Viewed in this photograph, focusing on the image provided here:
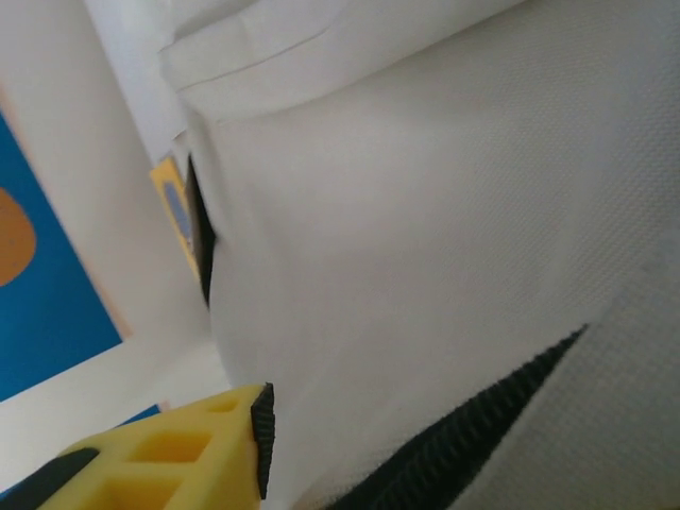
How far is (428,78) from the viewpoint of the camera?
128mm

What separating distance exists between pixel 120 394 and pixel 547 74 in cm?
72.0

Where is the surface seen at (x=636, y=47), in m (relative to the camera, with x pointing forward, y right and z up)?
(0.084, 0.061, 0.042)

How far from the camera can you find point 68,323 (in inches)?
22.97

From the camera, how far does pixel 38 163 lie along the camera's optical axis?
1.743 feet

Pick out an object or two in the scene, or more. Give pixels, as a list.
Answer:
- fabric (425, 235)

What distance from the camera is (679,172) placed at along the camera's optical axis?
87mm

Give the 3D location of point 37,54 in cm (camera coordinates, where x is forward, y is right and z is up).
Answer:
(51.1, -37.0, 24.6)

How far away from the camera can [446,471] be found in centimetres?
6.2

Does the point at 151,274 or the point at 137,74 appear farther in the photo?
the point at 151,274

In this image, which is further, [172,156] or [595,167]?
[172,156]

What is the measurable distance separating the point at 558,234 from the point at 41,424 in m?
0.72

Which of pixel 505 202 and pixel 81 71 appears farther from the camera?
pixel 81 71

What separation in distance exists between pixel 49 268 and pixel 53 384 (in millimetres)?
170

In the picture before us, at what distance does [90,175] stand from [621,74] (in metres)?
0.62

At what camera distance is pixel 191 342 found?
69.6cm

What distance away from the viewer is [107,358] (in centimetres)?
62.3

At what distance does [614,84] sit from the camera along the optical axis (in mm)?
90
